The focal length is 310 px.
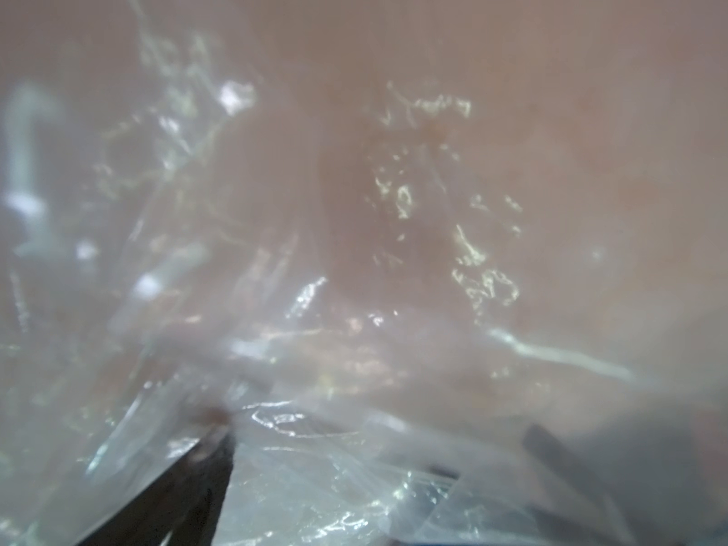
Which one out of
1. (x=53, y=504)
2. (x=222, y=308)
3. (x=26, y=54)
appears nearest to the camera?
(x=26, y=54)

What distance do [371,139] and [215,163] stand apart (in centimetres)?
3.1

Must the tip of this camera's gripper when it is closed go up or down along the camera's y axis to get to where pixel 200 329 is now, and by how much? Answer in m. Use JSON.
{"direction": "up", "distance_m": 0.036}

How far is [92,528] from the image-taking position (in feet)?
0.359

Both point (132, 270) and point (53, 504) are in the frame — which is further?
point (53, 504)

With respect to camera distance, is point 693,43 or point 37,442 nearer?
point 693,43

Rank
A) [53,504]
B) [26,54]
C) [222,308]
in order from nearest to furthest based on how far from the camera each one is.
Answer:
[26,54] < [222,308] < [53,504]

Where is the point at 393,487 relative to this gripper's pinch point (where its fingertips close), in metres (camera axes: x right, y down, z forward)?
(0.007, 0.032, 0.027)

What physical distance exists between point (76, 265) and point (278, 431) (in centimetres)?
7.1

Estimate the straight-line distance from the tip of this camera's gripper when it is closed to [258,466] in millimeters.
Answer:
48

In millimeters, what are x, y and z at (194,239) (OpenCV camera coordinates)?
(-36, -7, 68)

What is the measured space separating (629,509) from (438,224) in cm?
17.4

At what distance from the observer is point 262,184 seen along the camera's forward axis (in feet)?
0.213

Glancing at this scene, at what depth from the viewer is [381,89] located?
0.192ft

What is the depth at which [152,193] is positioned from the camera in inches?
2.48

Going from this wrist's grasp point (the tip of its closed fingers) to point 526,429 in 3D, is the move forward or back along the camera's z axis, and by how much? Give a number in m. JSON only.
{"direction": "forward", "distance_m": 0.024}

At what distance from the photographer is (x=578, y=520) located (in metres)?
0.068

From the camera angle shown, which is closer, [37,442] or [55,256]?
[55,256]

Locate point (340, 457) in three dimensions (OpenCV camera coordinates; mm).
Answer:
(-8, 64, 115)

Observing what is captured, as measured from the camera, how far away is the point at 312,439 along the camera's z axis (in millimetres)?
109

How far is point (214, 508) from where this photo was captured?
0.088m

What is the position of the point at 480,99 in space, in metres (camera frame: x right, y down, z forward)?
(0.024, -0.034, 0.061)

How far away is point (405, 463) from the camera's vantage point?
0.119 metres

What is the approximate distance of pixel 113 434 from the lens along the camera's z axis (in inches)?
3.64

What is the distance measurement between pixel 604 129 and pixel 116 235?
0.359 feet

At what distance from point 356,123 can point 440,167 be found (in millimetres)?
20

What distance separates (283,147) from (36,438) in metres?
0.103
